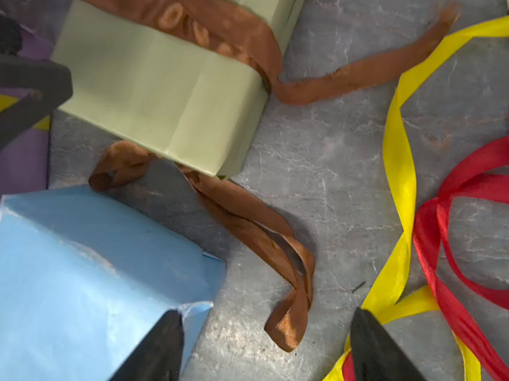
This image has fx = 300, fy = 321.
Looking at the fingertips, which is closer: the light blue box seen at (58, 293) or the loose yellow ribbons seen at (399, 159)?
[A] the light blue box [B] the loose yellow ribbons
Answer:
[A]
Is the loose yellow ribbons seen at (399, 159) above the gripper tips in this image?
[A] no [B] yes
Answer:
[B]
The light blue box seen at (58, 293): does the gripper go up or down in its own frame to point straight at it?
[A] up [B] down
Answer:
[B]
